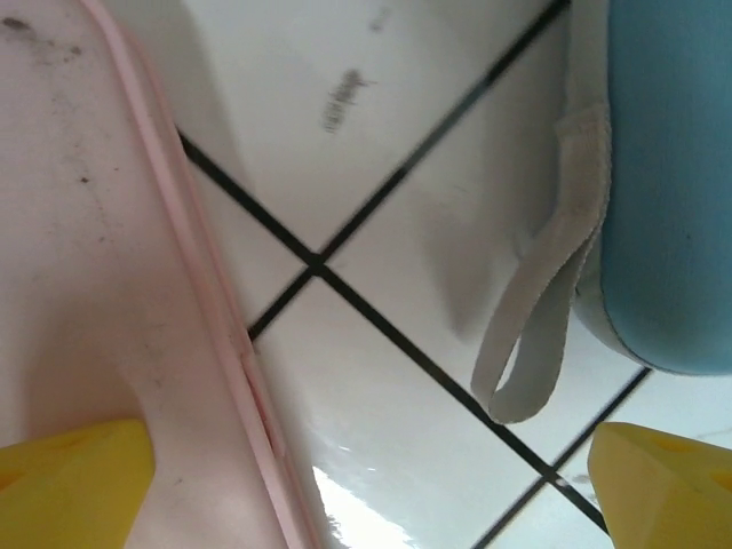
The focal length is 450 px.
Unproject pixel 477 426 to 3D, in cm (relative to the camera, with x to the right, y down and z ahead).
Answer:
(3.4, 4.4, 13.5)

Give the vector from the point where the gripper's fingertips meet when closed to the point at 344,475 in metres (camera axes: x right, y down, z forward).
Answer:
(-0.007, 0.023, 0.037)

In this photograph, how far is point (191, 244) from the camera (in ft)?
0.355

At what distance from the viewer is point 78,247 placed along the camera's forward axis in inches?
4.08

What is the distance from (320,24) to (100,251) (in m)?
0.076

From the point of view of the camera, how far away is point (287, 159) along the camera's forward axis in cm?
11.5

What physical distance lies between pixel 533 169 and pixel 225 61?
0.278ft

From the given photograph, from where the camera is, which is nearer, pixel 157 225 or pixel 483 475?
pixel 157 225

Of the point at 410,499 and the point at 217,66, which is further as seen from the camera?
the point at 410,499

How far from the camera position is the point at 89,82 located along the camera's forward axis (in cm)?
10.0

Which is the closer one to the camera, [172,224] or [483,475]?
[172,224]

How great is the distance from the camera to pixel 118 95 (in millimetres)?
101

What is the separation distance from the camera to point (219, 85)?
11.0cm

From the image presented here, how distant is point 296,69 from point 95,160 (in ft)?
0.170

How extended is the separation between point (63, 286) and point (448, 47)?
0.111 m

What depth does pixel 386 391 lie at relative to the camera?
0.129 meters

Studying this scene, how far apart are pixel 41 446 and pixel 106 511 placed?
0.016 m

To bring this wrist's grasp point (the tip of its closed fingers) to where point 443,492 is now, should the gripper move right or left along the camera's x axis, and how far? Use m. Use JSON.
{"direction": "right", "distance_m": 0.023}

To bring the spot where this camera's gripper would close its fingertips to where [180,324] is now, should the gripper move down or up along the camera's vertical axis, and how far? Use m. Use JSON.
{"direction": "up", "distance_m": 0.023}

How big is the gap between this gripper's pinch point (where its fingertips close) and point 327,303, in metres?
0.041

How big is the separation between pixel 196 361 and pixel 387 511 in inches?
2.88

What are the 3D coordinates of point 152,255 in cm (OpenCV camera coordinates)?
(-5.0, -0.5, 10.7)

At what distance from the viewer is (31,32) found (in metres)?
0.098

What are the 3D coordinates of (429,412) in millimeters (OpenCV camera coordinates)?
(19, 39, 132)

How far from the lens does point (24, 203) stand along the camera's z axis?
10.1 centimetres
